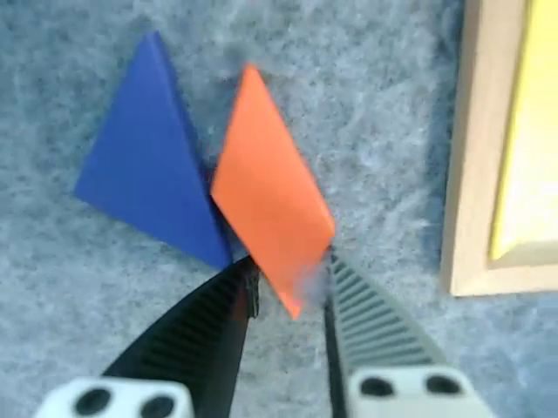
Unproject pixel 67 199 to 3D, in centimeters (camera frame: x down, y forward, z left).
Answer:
(-0.3, 11.7, 6.2)

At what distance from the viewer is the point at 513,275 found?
0.375 feet

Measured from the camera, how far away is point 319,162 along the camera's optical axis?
0.110 meters

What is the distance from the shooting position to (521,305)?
0.129 metres

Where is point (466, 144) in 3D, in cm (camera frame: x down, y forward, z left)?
(-1.7, 10.0, -4.7)

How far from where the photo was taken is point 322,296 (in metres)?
0.105

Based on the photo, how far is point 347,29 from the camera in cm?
9.6

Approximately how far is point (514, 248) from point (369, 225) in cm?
4.1

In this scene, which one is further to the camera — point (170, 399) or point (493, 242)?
point (493, 242)

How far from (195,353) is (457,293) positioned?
7.7 centimetres

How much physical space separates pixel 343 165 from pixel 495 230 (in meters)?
0.045

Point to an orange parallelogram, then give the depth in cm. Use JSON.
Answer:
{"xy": [266, 183], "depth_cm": 10.4}

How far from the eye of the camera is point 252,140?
3.94 inches

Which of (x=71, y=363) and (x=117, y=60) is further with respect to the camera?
(x=71, y=363)

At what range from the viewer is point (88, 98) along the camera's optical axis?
105mm

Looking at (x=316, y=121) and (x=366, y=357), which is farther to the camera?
(x=316, y=121)

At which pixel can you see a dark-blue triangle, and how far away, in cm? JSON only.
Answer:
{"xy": [148, 166], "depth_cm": 10.5}

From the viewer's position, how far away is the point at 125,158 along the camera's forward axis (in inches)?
4.11

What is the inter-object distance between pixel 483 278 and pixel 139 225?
3.94 inches
